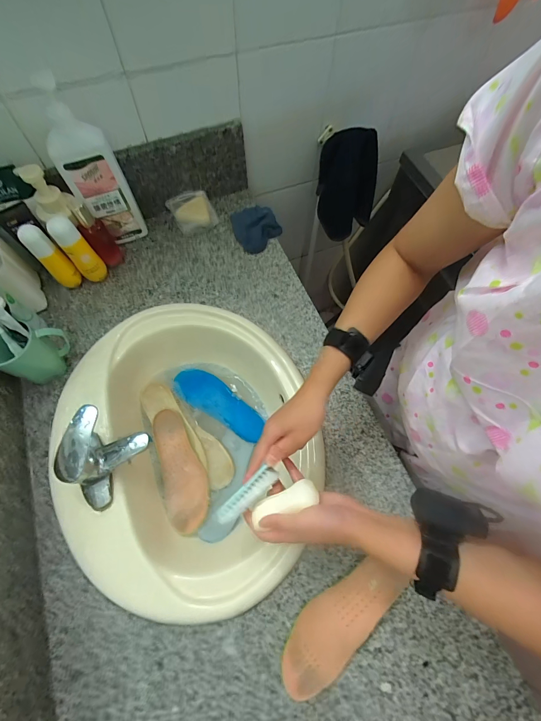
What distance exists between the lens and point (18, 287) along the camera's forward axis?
1.902 feet

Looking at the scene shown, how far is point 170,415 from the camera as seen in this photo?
0.63 m

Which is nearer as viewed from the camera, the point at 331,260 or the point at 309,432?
the point at 309,432

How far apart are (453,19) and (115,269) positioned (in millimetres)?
917

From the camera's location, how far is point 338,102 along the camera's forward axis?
2.479 feet

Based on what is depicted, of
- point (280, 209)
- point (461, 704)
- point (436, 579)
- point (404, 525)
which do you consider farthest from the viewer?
point (280, 209)

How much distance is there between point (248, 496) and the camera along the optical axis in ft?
1.29

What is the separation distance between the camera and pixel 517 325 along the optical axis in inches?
9.19

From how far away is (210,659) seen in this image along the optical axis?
429mm

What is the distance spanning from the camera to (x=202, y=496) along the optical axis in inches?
22.61

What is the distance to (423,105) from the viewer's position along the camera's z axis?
0.83 metres

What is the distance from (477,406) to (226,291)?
0.51 m

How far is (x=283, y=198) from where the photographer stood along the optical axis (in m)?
0.84

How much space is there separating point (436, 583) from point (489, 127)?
0.41 meters

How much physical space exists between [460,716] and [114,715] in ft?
1.48

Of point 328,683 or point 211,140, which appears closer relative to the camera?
point 328,683

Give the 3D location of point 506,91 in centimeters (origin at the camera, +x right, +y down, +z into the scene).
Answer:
(17.2, -19.7, 22.8)

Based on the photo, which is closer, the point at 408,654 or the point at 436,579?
the point at 436,579

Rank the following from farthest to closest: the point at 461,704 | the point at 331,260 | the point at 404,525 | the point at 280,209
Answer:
the point at 331,260
the point at 280,209
the point at 461,704
the point at 404,525

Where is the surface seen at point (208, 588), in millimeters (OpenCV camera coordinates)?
(-90, 331, 452)

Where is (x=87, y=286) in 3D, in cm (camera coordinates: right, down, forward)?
(-38.7, -15.6, 65.6)

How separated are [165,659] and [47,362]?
0.49m

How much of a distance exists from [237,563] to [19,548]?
0.31 meters
